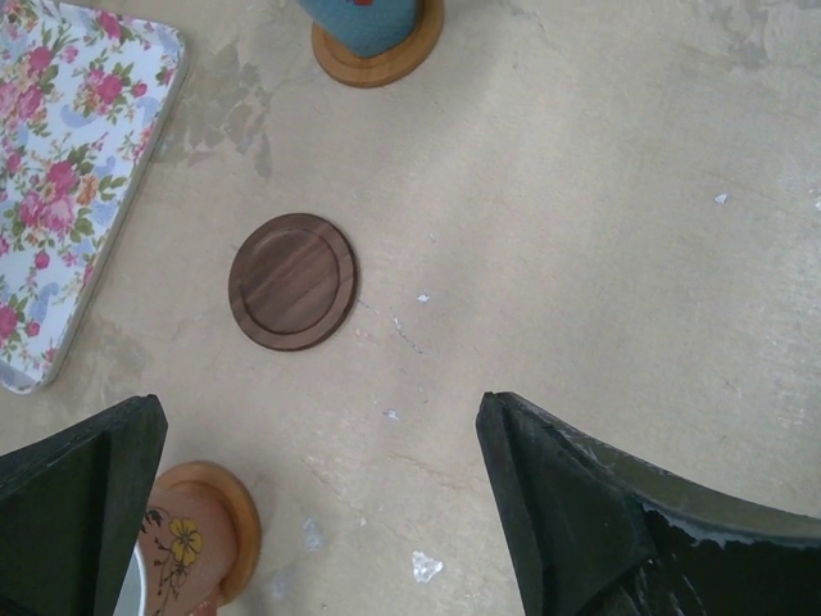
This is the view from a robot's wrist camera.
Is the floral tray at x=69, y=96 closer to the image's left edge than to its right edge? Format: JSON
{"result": "yes"}
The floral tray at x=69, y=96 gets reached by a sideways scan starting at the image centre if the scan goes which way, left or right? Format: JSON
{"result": "left"}
